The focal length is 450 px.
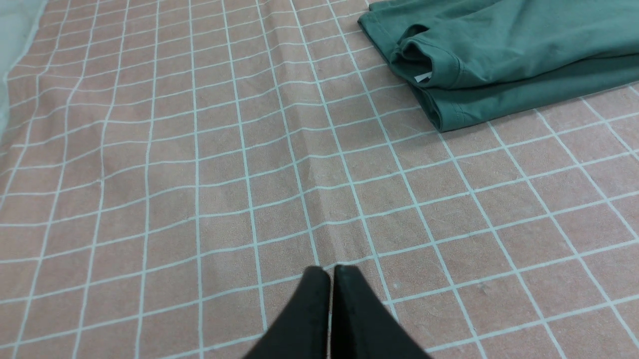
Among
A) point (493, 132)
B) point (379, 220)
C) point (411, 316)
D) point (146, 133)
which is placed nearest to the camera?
point (411, 316)

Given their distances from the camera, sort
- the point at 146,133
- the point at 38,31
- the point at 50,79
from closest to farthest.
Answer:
the point at 146,133 < the point at 50,79 < the point at 38,31

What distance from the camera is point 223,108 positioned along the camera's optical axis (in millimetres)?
499

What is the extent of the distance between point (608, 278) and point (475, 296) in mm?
92

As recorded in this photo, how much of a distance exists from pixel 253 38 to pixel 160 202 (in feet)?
0.88

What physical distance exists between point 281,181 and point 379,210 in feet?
0.32

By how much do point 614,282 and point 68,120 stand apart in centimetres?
54.0

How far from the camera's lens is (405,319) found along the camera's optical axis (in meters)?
0.32

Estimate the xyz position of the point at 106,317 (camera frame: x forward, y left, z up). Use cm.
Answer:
(35.2, 16.7, -10.3)

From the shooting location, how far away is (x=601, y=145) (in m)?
0.39

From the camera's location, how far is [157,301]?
0.35 m

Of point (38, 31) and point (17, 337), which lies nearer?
point (17, 337)

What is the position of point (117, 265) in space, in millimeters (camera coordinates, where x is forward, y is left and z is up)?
(382, 173, -67)

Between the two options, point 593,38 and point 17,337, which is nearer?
point 17,337

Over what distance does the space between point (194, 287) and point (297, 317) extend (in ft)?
0.96

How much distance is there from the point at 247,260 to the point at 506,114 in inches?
10.86

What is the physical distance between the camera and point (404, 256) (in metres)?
0.35

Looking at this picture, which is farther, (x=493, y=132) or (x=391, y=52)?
(x=391, y=52)

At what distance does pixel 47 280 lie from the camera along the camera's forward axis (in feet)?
1.25

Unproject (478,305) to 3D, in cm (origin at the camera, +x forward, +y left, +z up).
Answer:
(31.6, -10.9, -8.4)

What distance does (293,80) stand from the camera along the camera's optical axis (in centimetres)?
50.7

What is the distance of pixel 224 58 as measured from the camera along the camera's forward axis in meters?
0.56

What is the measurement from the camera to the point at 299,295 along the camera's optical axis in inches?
3.83
